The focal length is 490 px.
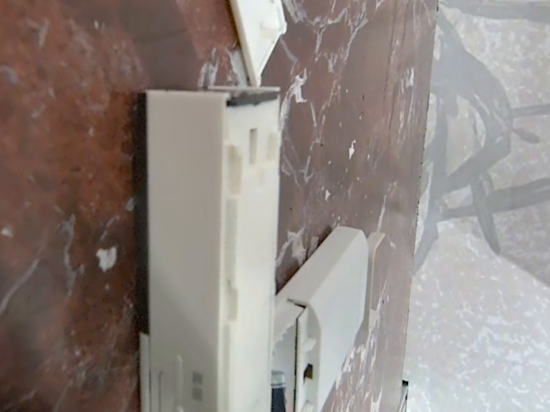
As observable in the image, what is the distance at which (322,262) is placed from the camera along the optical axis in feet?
0.748

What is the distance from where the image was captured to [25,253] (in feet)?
0.249

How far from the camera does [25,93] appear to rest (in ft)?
0.234

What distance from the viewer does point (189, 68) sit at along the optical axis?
119 millimetres

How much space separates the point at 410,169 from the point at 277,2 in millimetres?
427

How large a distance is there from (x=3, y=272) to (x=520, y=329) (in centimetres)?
73.8

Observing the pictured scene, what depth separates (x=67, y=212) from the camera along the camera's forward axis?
8.4 centimetres

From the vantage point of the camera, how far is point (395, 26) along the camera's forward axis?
1.283 feet

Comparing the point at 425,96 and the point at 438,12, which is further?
the point at 438,12

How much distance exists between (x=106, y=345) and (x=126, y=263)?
17 mm

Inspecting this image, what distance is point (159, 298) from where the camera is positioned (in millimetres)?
101

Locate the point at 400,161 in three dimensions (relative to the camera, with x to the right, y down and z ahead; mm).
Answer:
(107, -40, 487)

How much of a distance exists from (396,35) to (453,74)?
34.2cm

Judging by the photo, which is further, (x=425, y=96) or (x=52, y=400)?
(x=425, y=96)

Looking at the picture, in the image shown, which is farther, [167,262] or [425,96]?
[425,96]

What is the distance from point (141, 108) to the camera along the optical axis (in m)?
0.102

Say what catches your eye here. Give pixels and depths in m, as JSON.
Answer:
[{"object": "long white remote control", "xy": [188, 276], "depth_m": 0.097}]

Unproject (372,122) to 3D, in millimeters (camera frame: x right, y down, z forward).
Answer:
(60, -53, 349)
